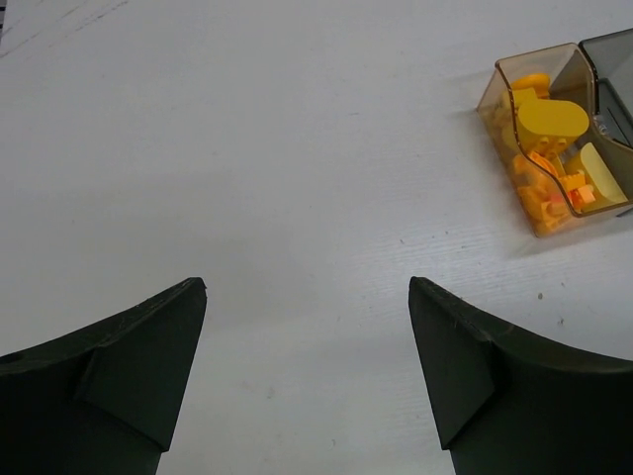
Input: the spot at pixel (38, 194) further than 500mm from cam
Options: Yes | No
Output: No
Input: With the spot at pixel (65, 388) as zero, what's the depth of the spot at pixel (334, 353)?
Options: 263mm | 464mm | 820mm
Output: 263mm
Input: Estimate depth: the spot at pixel (54, 258).
Options: 676mm | 369mm
Output: 369mm
